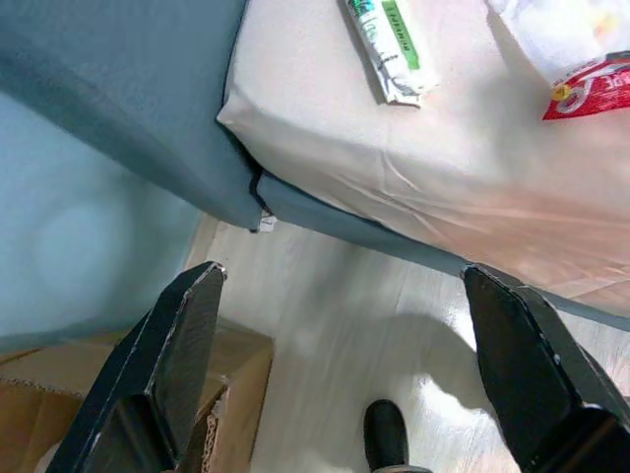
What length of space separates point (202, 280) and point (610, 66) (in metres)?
0.375

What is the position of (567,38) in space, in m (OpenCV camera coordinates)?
(0.219, -0.171, 0.347)

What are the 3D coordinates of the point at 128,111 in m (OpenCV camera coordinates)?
(-0.139, -0.090, 0.293)

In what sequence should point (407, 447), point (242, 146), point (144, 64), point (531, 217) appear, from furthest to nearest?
point (407, 447) → point (242, 146) → point (531, 217) → point (144, 64)

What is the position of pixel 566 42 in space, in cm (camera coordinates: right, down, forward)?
(21.8, -16.7, 34.7)

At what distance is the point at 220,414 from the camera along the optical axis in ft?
1.189

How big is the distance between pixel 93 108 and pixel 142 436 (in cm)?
28.3

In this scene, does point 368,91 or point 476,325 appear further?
point 368,91

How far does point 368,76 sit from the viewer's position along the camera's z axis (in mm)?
377

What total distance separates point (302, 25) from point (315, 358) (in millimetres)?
524

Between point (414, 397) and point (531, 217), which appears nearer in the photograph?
point (531, 217)

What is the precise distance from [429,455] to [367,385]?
0.486 ft

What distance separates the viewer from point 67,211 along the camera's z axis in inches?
15.13

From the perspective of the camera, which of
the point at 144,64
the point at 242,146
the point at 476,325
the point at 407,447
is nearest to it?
the point at 476,325

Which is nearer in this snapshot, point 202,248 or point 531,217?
point 531,217

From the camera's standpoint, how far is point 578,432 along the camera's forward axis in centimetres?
6.8

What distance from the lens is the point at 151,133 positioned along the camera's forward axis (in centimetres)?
32.6

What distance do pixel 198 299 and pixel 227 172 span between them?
0.406m

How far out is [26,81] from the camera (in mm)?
272

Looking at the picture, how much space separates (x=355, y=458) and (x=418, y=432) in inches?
4.57

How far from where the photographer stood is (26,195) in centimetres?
33.5

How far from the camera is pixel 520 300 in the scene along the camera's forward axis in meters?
0.086

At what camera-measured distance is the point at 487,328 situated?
0.096m
